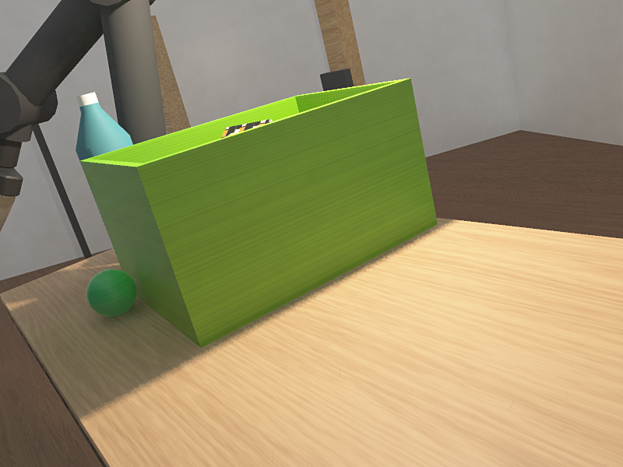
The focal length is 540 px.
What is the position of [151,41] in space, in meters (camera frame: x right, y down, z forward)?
(-0.276, -0.332, 0.927)

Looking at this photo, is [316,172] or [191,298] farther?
[316,172]

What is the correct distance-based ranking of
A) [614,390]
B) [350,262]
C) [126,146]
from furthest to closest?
[126,146]
[350,262]
[614,390]

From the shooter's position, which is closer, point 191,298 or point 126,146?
point 191,298

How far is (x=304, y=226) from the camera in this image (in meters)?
0.68

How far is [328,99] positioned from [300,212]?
30.5 centimetres

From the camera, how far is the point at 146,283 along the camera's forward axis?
74.0cm

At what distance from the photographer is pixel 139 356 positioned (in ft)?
2.11

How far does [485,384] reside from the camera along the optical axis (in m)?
0.44

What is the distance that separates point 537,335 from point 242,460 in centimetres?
28.1

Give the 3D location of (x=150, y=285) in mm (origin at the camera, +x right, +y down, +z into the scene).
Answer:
(-216, 70, 722)

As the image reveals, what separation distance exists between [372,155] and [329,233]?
0.406 feet

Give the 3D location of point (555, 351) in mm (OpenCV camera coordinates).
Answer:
(208, 101, 458)

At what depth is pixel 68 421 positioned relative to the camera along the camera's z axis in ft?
6.65

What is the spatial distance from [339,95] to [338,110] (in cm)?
19.7

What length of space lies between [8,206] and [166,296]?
60.3 centimetres

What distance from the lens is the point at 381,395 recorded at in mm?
459

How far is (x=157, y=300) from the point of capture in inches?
28.39

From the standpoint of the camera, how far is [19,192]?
3.470ft

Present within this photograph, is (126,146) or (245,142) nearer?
(245,142)

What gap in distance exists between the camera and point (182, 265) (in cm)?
59.8

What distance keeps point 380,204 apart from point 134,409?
1.333ft

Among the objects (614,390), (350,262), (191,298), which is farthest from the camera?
(350,262)
